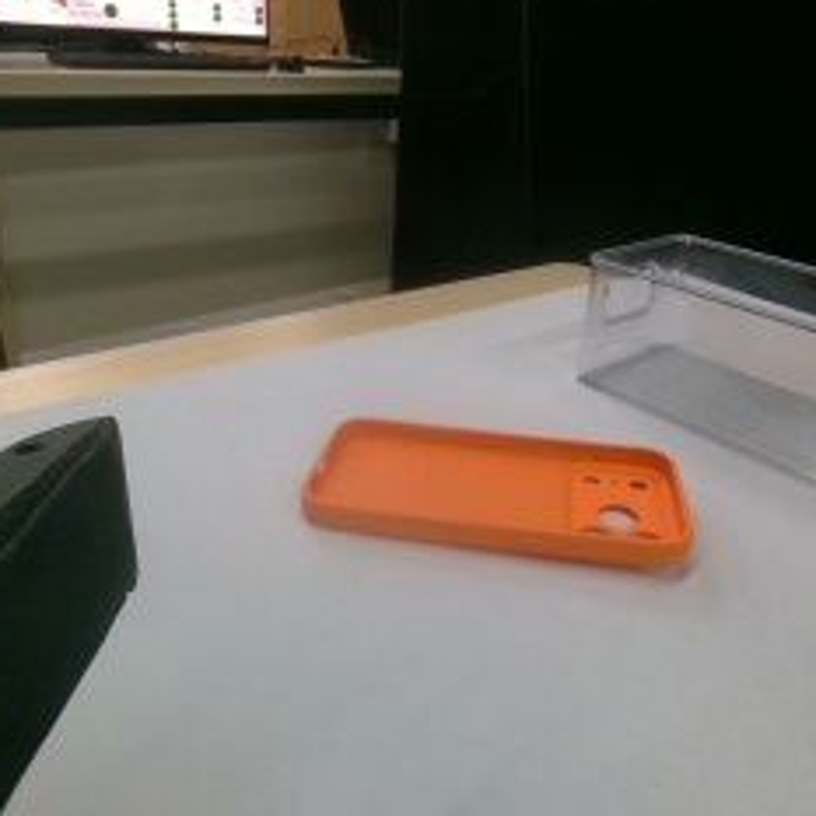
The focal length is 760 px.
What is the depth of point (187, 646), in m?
0.231
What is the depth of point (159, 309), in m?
1.559
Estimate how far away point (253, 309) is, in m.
1.713
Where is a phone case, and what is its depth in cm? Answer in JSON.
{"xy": [562, 499], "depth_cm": 31.6}
